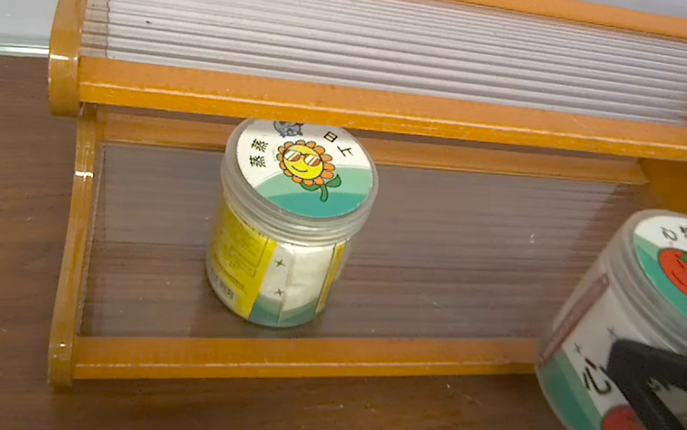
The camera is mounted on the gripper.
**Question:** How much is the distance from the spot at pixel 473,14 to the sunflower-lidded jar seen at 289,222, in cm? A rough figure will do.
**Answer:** 18 cm.

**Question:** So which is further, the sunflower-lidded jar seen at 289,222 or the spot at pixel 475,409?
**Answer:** The spot at pixel 475,409.

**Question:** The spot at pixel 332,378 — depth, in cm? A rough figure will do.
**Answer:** 36 cm.

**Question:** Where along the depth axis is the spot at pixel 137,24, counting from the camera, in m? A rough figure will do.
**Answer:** 0.26 m.

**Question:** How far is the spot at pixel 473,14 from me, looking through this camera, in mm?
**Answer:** 360 mm.

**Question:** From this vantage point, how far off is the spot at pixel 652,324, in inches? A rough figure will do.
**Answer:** 11 in.

